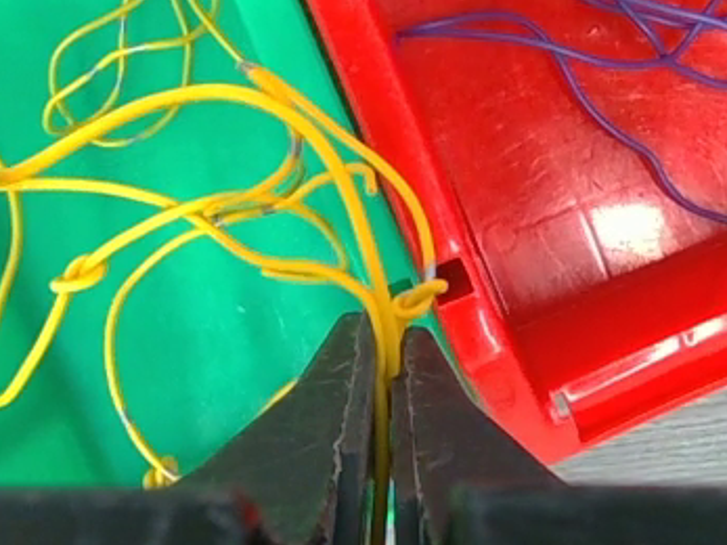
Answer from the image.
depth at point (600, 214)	9.1 in
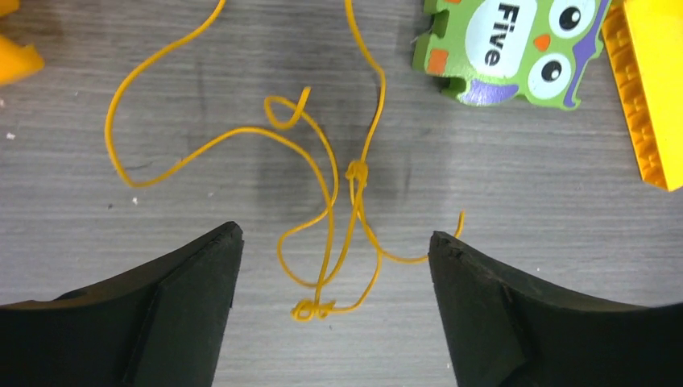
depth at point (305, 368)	8.6 in
